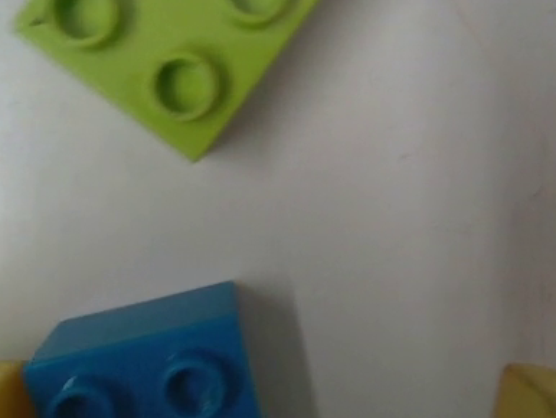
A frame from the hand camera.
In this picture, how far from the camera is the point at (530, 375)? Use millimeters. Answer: 87 millimetres.
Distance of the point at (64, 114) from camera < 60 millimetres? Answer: no
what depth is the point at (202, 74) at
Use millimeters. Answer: The depth is 74 millimetres.
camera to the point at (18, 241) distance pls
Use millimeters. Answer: 97 millimetres.
